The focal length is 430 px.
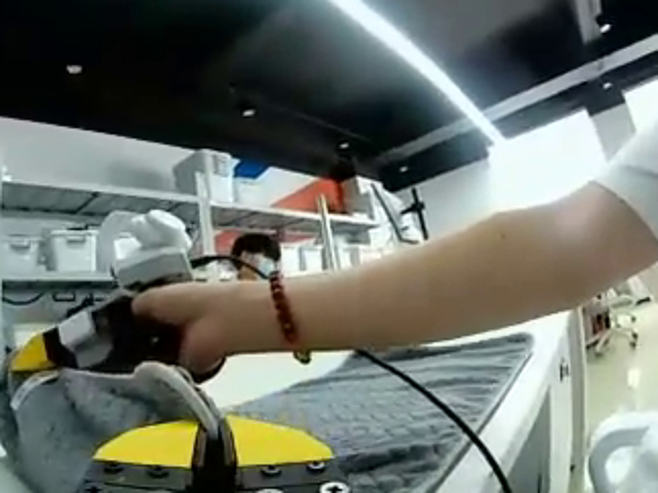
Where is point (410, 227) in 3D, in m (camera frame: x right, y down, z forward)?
(0.490, -0.109, 2.540)

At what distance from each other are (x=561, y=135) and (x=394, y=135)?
2.395m

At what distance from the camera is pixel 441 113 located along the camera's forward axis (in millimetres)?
5015

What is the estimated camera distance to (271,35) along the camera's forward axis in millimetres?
3044

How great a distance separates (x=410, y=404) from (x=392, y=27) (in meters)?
2.881

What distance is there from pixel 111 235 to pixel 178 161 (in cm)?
152.8

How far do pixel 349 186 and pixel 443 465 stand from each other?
16.909ft

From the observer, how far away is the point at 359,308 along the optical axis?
0.289 m

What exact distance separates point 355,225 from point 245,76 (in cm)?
206.5

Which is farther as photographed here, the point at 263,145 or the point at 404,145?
the point at 404,145

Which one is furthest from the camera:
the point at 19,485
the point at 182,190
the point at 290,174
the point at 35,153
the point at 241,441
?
the point at 290,174

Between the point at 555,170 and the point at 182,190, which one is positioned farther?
the point at 555,170

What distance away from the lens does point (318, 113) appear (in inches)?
171.71

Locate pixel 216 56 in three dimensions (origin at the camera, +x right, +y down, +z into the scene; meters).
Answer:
(-0.817, -1.498, 3.066)

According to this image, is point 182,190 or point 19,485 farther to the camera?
point 182,190

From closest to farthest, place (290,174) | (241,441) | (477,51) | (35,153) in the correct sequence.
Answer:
(241,441)
(35,153)
(477,51)
(290,174)

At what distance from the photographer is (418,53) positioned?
3134mm

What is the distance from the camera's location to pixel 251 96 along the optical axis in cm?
371.6

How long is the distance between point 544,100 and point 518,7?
2.013 metres

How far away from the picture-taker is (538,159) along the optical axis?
5.344 m

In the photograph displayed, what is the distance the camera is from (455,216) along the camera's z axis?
244.24 inches

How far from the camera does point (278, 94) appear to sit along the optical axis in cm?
384.0

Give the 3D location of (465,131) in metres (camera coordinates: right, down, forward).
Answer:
(1.976, -1.533, 5.691)
